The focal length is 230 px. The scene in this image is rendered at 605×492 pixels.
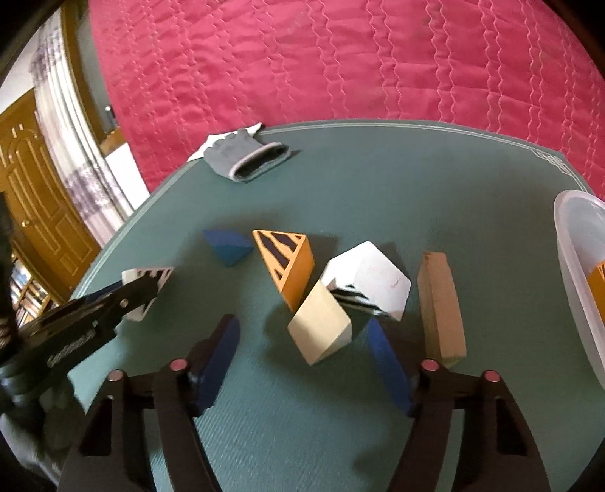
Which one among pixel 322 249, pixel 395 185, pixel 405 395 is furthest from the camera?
pixel 395 185

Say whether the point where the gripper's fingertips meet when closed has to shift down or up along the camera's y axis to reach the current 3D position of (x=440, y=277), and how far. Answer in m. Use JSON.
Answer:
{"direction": "up", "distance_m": 0.025}

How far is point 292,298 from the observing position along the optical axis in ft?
0.431

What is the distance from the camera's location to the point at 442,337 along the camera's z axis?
8.4 cm

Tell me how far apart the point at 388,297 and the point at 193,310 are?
5.40 inches

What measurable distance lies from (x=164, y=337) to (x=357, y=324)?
140mm

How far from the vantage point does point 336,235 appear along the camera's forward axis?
0.580ft

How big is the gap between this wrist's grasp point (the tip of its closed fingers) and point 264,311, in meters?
0.032

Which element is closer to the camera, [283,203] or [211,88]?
[283,203]

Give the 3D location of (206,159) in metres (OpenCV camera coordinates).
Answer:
(-0.164, -0.163, 0.346)

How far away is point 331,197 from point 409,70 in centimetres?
29.7

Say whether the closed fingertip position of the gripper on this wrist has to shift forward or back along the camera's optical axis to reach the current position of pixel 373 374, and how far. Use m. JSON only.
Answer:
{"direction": "back", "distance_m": 0.024}

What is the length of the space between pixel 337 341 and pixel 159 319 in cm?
14.4

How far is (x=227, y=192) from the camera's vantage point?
26.7 centimetres

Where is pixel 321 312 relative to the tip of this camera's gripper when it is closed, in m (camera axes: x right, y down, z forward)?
(0.008, -0.009, -0.016)

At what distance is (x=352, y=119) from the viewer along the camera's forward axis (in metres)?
0.357

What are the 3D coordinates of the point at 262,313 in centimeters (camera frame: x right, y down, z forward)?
(-2.6, 3.7, 14.6)

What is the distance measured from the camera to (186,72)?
14.05 inches

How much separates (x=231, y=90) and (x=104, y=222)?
183.6 centimetres

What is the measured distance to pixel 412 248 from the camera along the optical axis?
152mm

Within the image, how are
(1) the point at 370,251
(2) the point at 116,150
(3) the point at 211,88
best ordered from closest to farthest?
1. (1) the point at 370,251
2. (3) the point at 211,88
3. (2) the point at 116,150

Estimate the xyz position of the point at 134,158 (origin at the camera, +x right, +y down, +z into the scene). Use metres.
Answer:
(-0.594, -0.342, 0.607)

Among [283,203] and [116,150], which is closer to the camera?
[283,203]

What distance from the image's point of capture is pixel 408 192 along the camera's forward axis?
0.193 meters

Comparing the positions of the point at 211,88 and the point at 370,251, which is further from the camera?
the point at 211,88

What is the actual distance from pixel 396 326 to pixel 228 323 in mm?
89

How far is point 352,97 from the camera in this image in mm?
334
